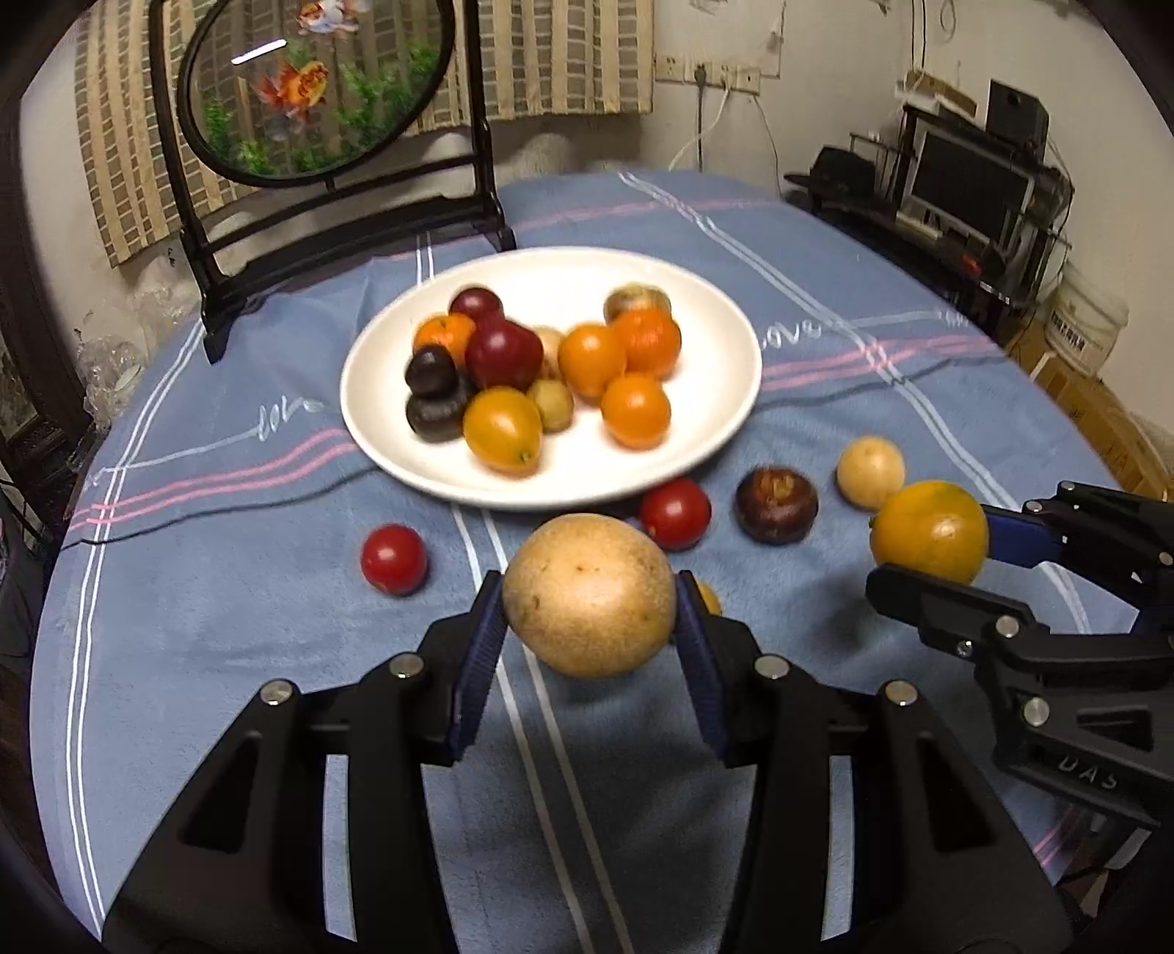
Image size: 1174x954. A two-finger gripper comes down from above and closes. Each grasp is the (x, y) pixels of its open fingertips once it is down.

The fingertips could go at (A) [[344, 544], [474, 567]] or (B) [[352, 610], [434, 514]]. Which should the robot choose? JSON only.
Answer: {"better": "A", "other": "blocked"}

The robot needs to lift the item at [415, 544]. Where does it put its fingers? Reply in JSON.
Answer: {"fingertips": [[338, 556], [472, 573]]}

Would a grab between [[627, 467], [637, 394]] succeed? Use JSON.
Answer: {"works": true}

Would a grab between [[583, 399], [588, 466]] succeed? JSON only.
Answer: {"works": false, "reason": "slips"}

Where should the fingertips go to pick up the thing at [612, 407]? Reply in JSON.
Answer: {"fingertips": [[564, 454], [677, 389]]}

